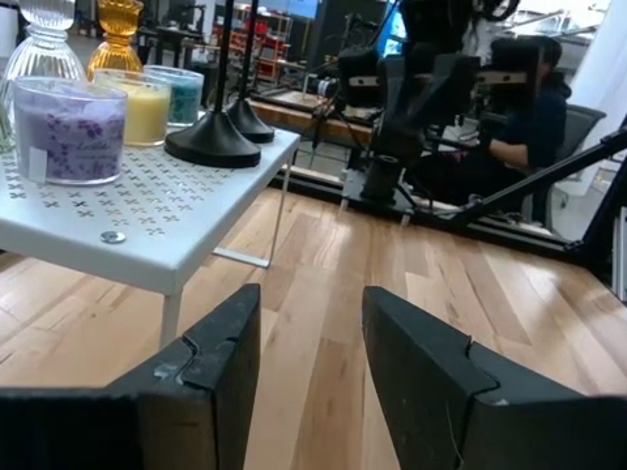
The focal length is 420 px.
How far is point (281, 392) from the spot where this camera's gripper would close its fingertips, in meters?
0.239

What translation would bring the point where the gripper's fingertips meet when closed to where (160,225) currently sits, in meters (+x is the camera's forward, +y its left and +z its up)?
(0.079, 0.072, 0.024)

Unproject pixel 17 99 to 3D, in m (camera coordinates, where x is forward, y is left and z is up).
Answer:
(0.199, 0.148, 0.068)

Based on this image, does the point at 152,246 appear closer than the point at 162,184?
Yes

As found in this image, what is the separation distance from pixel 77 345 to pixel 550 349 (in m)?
0.486

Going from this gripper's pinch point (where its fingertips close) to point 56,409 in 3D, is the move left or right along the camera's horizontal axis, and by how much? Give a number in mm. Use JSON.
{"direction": "left", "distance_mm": 23}

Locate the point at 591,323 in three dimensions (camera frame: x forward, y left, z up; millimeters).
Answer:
(588, -368, -118)

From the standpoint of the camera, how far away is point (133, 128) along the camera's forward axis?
28.6 centimetres

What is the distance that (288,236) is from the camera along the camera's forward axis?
0.605 m

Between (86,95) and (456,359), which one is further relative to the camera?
(86,95)

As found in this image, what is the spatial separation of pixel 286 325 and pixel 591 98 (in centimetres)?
389.4

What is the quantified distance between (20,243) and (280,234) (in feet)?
1.479

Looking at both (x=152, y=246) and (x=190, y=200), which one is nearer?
(x=152, y=246)

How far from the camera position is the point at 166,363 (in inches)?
2.53

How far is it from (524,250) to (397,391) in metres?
0.799

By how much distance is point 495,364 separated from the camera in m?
0.067

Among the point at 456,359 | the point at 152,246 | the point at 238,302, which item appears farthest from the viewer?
the point at 152,246

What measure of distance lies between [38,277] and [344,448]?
30.3 cm

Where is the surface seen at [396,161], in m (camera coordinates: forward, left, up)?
(0.758, -0.144, 0.130)

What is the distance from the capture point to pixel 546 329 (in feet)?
1.762

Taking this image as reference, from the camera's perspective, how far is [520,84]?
1.282 ft

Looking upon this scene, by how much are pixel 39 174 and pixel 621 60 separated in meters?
4.118

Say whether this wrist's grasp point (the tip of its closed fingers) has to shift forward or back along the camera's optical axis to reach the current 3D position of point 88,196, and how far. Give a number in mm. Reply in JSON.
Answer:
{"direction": "forward", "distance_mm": 90}

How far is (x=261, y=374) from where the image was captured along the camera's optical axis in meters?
0.337

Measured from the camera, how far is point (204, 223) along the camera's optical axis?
201mm

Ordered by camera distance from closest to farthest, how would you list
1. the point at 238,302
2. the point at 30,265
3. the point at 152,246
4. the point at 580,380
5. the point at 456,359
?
1. the point at 456,359
2. the point at 238,302
3. the point at 152,246
4. the point at 30,265
5. the point at 580,380

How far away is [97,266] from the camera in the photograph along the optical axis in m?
0.163
